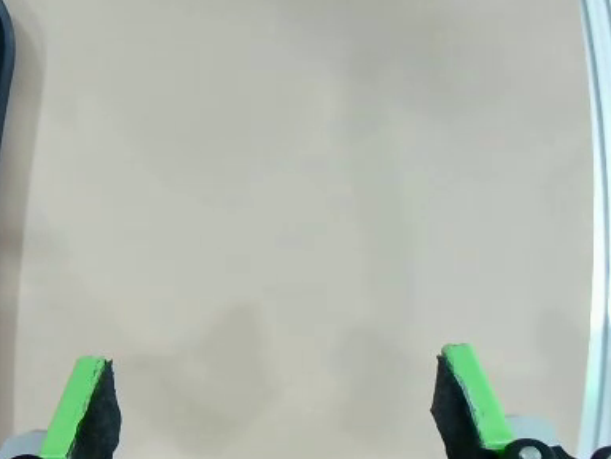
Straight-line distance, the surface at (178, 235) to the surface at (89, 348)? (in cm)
6.7
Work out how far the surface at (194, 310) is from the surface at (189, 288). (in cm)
1.0
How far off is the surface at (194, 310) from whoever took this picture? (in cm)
25.7
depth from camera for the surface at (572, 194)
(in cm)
28.7
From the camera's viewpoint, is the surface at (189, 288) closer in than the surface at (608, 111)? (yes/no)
yes
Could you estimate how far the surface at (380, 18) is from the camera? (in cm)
28.3
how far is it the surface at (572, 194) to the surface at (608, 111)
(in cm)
22.5
